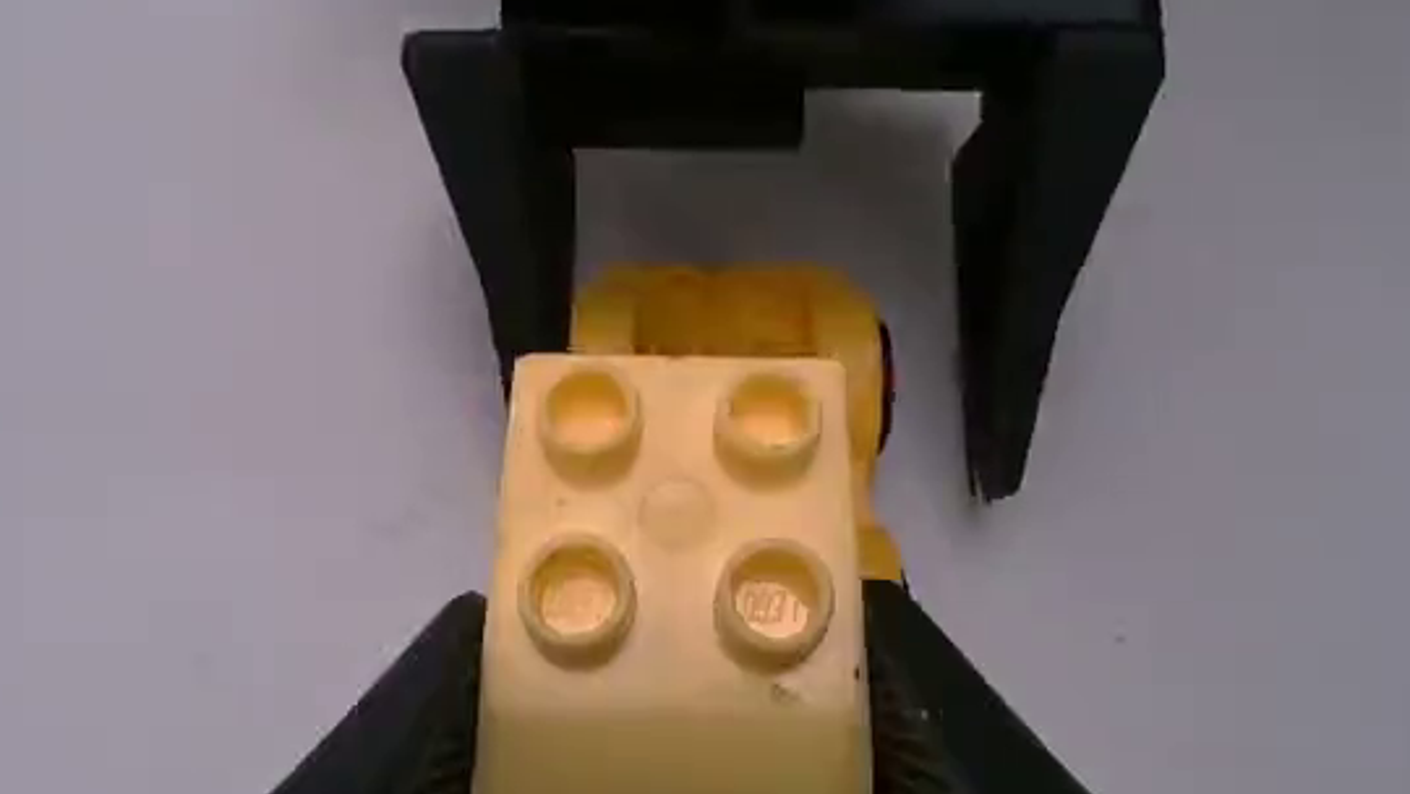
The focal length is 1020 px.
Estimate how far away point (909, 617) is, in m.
0.084
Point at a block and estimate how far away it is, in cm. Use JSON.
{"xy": [677, 716], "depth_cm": 8.1}
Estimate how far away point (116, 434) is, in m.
0.203
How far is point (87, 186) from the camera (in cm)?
24.0
